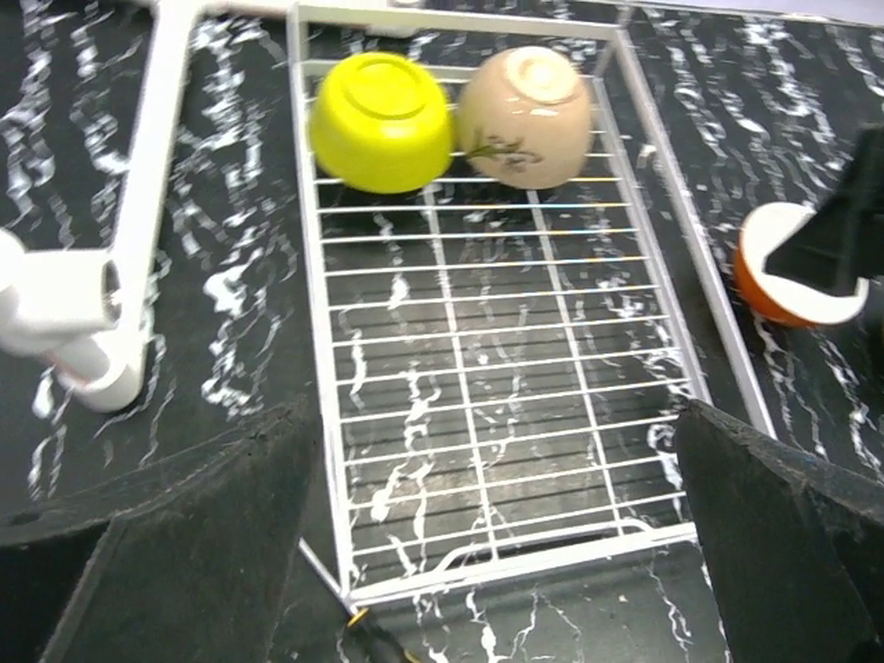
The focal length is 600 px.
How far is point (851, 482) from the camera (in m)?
0.091
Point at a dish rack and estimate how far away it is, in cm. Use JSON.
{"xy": [507, 358], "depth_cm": 46.5}
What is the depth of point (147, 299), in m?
0.419
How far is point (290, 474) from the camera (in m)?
0.128
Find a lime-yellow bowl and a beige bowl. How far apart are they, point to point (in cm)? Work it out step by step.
Lime-yellow bowl: pixel (381, 118), depth ≈ 41.3 cm
Beige bowl: pixel (524, 104), depth ≈ 43.5 cm
Offset in the image plane ≈ 10.1 cm
Depth offset = 43.5 - 41.3 = 2.2 cm
Straight-line distance = √(offset in the image plane² + depth offset²) = √(10.1² + 2.2²) = 10.3 cm
